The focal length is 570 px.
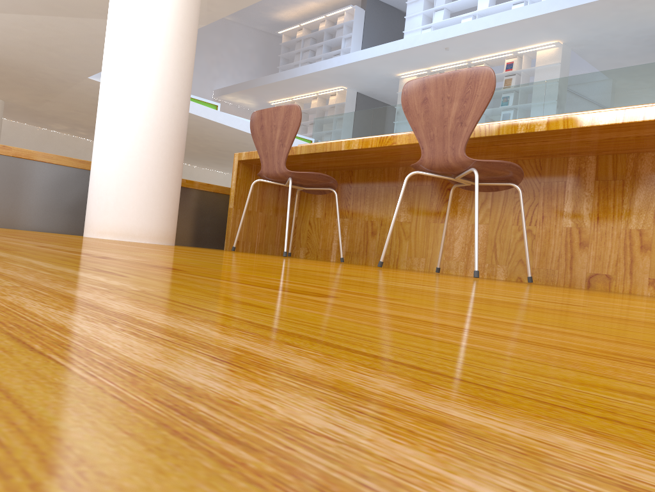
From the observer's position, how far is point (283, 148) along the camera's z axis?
2.63m

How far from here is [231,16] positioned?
52.1 ft

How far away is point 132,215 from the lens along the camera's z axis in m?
2.61

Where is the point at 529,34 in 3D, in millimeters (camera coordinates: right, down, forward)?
(3439, -3603, 9667)

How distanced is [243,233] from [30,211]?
118 cm

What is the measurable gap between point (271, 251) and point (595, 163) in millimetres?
2022

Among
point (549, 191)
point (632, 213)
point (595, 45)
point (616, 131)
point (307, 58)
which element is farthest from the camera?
point (307, 58)

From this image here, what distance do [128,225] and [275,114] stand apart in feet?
2.77

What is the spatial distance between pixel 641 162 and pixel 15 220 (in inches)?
114

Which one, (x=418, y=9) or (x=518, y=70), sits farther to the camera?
(x=418, y=9)

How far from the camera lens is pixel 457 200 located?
9.25 feet

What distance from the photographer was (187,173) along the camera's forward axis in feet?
51.0

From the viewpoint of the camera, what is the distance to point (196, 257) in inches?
34.5

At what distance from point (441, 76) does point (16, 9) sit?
22.4 ft

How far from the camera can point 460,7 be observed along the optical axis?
11.8 m

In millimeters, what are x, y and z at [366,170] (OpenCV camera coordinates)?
(228, -440, 3291)

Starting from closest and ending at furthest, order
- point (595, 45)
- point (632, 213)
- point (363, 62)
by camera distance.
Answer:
point (632, 213) < point (595, 45) < point (363, 62)

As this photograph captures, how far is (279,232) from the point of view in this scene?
12.2ft

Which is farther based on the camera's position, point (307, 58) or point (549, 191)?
point (307, 58)

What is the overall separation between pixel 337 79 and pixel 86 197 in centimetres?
1078

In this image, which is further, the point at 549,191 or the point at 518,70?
the point at 518,70

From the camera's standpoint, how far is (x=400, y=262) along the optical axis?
3.05m

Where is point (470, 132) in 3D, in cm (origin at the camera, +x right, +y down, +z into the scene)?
(48, -38, 190)
